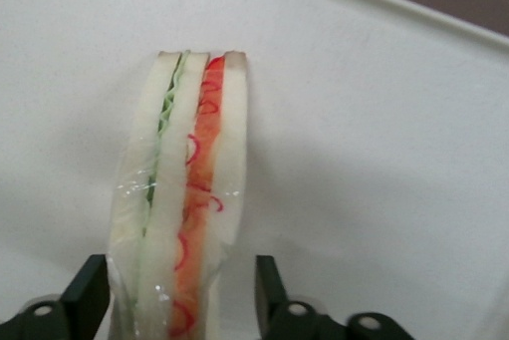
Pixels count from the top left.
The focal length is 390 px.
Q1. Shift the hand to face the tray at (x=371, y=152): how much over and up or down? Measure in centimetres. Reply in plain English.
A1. It needs 10.0 centimetres right and 4.1 centimetres up.

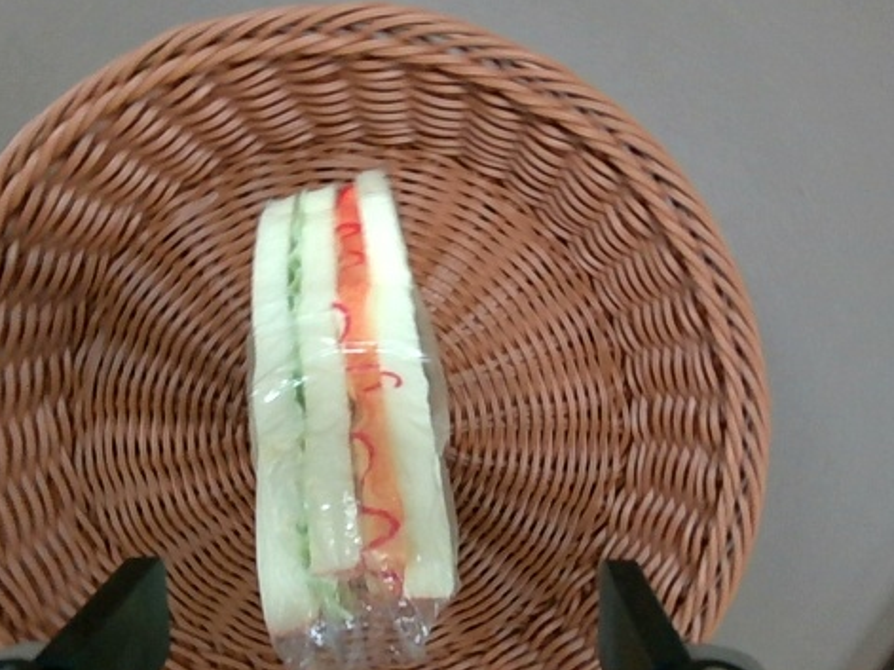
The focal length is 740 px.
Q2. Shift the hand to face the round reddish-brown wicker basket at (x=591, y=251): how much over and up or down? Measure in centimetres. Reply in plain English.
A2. It needs 6.9 centimetres right and 6.4 centimetres up.

